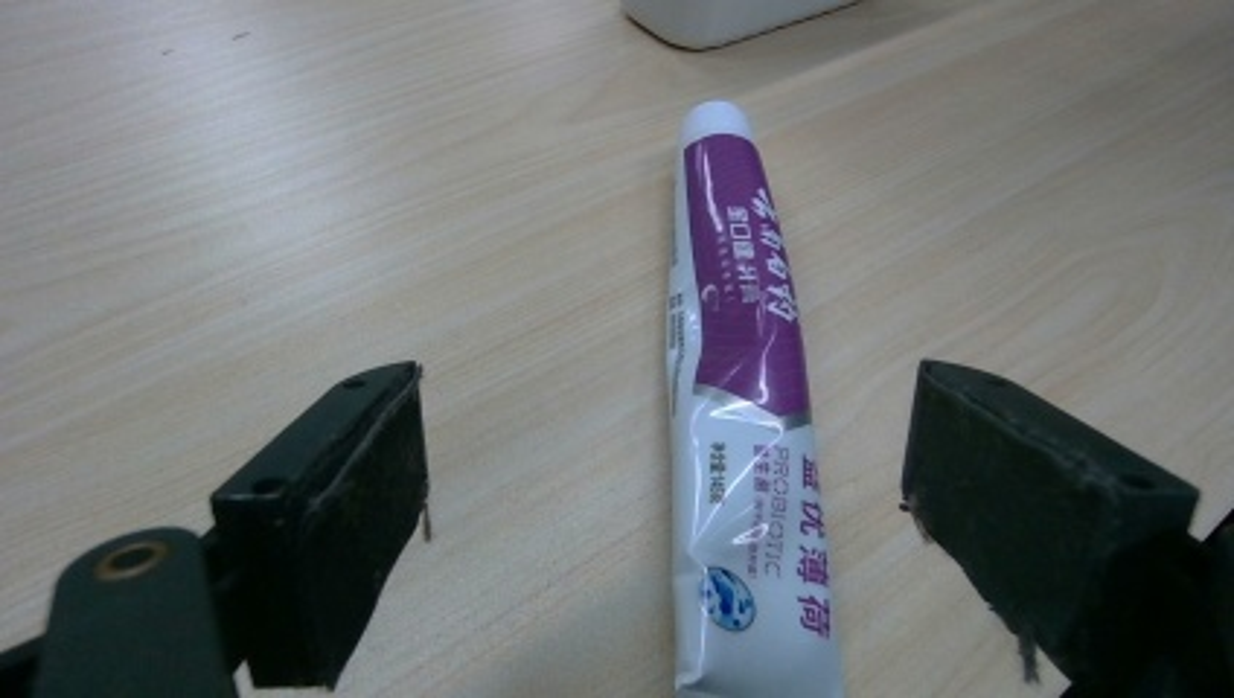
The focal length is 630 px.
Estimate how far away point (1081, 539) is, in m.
0.067
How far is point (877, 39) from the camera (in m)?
0.322
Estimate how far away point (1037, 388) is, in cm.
18.6
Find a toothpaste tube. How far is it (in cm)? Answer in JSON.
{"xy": [752, 571], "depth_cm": 12.8}
